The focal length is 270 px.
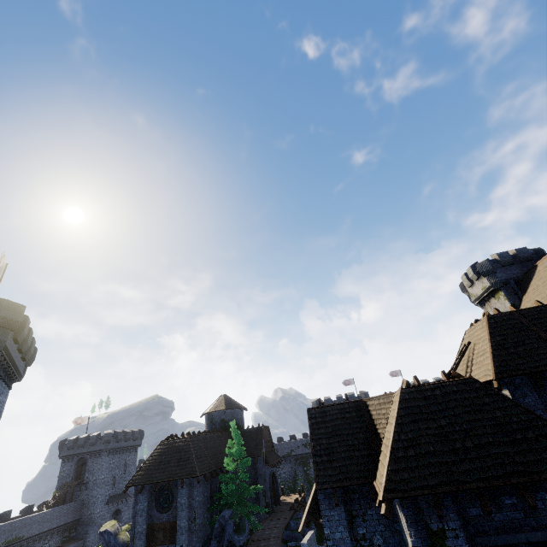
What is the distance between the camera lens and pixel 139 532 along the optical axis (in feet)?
75.3

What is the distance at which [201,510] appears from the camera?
23734 mm

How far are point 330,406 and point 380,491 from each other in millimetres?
5460

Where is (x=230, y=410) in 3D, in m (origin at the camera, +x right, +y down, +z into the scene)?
(-6.01, 19.09, 38.06)

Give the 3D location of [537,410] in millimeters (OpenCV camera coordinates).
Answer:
(11162, 5807, 11578)

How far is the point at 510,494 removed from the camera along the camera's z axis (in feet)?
28.4

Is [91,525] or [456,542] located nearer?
[456,542]

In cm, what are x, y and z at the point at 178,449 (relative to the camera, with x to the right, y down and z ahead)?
(-917, 1691, 2633)

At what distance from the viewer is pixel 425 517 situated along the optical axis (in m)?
8.71

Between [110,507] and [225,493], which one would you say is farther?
[110,507]

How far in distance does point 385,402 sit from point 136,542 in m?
25.0

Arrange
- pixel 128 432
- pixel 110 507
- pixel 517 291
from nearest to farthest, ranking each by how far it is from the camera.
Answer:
pixel 517 291 → pixel 110 507 → pixel 128 432

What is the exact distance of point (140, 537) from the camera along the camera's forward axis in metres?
22.8

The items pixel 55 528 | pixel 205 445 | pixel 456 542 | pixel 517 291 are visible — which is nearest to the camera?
pixel 456 542

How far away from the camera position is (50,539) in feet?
143

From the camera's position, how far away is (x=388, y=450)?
10055 millimetres

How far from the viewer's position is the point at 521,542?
8047mm

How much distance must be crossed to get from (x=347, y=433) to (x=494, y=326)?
962 cm

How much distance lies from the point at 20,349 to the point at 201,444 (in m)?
18.2

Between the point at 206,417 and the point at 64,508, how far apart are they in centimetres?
3331

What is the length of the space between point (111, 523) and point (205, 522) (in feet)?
29.2

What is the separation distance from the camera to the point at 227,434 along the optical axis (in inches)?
1403
